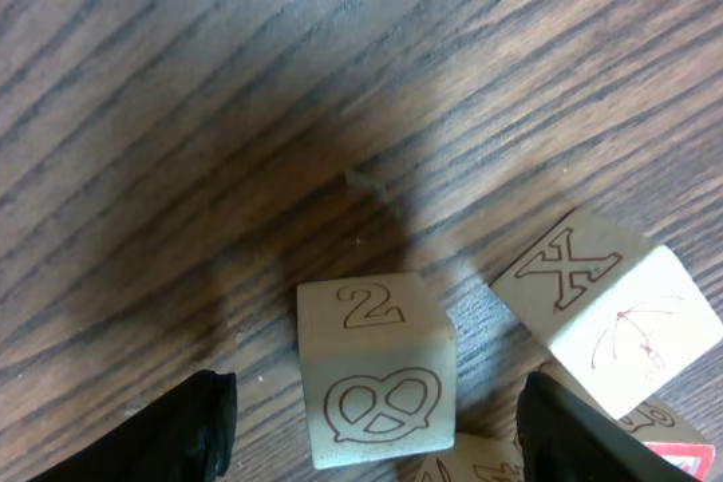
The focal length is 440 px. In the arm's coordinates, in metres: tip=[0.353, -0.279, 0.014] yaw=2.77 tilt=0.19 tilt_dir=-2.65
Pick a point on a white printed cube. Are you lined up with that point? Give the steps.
White printed cube: pixel (599, 289)
Spot straight below the gripper: (357, 396)
Error right in the picture ≈ 0.048 m
Error up in the picture ≈ 0.026 m
Picture right, in the arm's axes = (cos(yaw), sin(yaw)) = (cos(2.77), sin(2.77)) = (-0.932, 0.363)
Picture up, in the arm's axes = (-sin(yaw), cos(yaw)) = (-0.363, -0.932)
Move = error right · picture right + error up · picture up = 0.048 · (-0.932, 0.363) + 0.026 · (-0.363, -0.932) = (-0.054, -0.007) m
Goal = tip + move = (0.353, -0.279) + (-0.054, -0.007) = (0.299, -0.286) m
Length of the move = √((-0.054)² + (-0.007)²) = 0.054 m
Lined up (within 0.02 m)? 0.054 ≥ 0.02, so no
